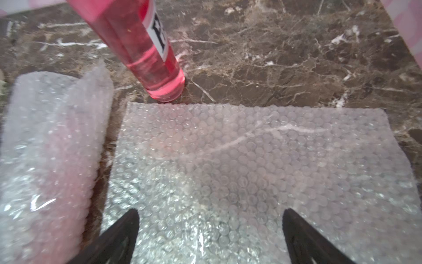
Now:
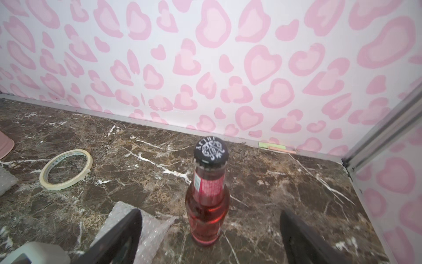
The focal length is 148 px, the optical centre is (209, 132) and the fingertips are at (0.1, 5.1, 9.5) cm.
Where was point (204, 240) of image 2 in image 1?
[158, 85]
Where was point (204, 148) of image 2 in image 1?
out of view
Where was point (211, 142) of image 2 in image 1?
out of view
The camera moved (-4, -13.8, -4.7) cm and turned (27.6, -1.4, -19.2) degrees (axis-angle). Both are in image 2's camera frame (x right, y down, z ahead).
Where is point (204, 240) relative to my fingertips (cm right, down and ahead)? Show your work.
Match in image 1: (158, 85)
Lens distortion: small, but non-square pixels can throw off triangulation
Estimated depth ≈ 21.8 cm
Right of the camera ≈ -0.7 cm
Down from the camera ≈ 14.8 cm
Offset = (right, down, depth) − fingertips = (-0.7, 14.8, 21.8) − (0.1, 5.1, 9.5) = (-0.8, 9.7, 12.3) cm
If I closed now, would that point be between the fingertips? no
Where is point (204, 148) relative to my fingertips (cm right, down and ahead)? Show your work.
Match in image 1: out of view, so can't triangulate
Estimated depth ≈ 11.4 cm
Right of the camera = (x − centre x) × depth / focal length = (204 − 209) × 11.4 / 148 = -0.4 cm
Down from the camera = (y − centre y) × depth / focal length = (148 − 132) × 11.4 / 148 = 1.2 cm
Offset = (right, down, depth) − fingertips = (-0.4, 1.2, 11.4) − (0.1, 5.1, 9.5) = (-0.5, -3.9, 1.9) cm
If I closed now, would that point be between the fingertips? no
